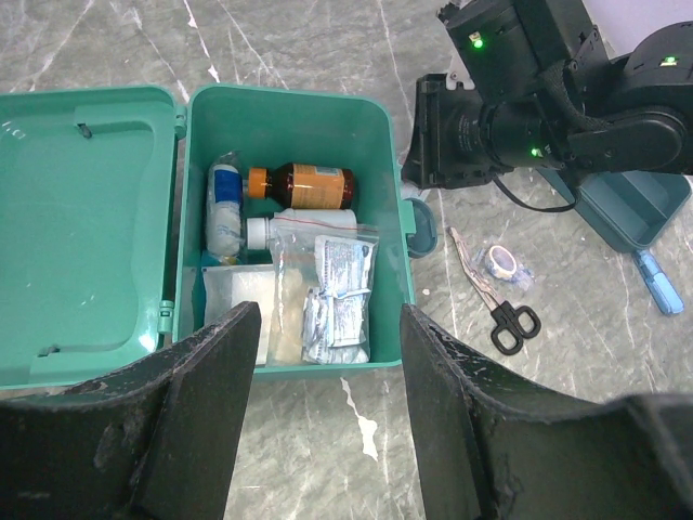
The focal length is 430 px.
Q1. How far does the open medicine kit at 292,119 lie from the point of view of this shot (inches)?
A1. ~14.2 in

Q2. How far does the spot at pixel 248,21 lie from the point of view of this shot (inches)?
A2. ~20.0 in

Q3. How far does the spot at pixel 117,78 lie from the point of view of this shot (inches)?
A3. ~17.4 in

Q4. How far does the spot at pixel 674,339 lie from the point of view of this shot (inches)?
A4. ~19.2 in

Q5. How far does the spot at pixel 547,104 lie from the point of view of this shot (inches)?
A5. ~10.4 in

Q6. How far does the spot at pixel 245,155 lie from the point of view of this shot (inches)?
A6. ~15.7 in

